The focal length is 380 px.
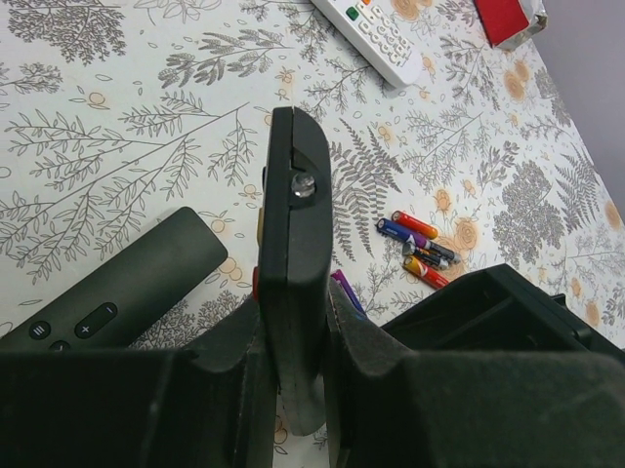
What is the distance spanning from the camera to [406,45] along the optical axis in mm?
329

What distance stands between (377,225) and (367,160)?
0.054 metres

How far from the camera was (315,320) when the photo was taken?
0.082 metres

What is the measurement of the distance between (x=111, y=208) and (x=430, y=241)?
231 millimetres

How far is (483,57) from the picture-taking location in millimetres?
440

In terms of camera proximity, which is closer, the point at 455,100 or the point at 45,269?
the point at 45,269

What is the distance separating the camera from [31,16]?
203 millimetres

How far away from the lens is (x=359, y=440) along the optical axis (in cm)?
5.7

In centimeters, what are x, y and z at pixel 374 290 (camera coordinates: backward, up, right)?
(-27.9, -3.8, 5.1)

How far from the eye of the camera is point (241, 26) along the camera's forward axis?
0.272m

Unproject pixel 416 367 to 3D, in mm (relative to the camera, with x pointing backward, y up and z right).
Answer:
(-33, -11, 10)

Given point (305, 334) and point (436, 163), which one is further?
point (436, 163)

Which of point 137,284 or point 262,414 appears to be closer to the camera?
point 262,414

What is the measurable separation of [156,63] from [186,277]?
134mm

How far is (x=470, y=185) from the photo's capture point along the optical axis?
1.208ft

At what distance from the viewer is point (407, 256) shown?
0.302 meters

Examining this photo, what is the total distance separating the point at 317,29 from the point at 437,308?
9.88 inches
